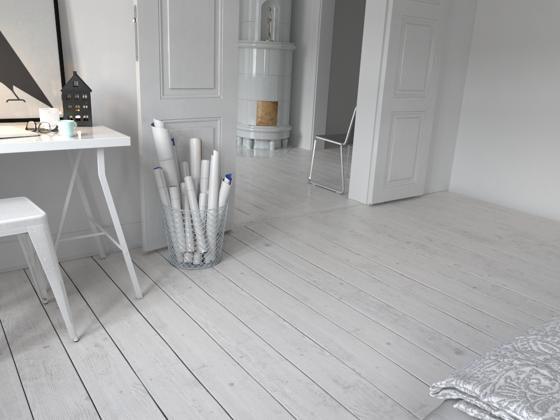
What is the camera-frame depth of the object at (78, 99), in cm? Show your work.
Edge pixels: (76, 72), (77, 125)
Physical size across the view: about 25.0 cm
Apparent size = sqrt((77 - 76)^2 + (125 - 72)^2) = 53 px
Focal length: about 480 px
Depth = focal length * physical size / apparent size = 480 * 25.0 / 53 = 226.4 cm
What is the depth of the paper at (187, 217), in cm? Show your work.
Edge pixels: (184, 182), (189, 261)
Physical size across the view: about 43.9 cm
Apparent size = sqrt((189 - 184)^2 + (261 - 182)^2) = 79 px
Depth = focal length * physical size / apparent size = 480 * 43.9 / 79 = 266.7 cm
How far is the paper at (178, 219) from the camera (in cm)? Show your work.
Edge pixels: (173, 185), (183, 252)
Physical size across the view: about 36.9 cm
Apparent size = sqrt((183 - 173)^2 + (252 - 185)^2) = 68 px
Depth = focal length * physical size / apparent size = 480 * 36.9 / 68 = 260.5 cm
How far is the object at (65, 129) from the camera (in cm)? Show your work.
Edge pixels: (56, 123), (77, 123)
Physical size across the view: about 8.2 cm
Apparent size = 77 - 56 = 21 px
Depth = focal length * physical size / apparent size = 480 * 8.2 / 21 = 187.4 cm
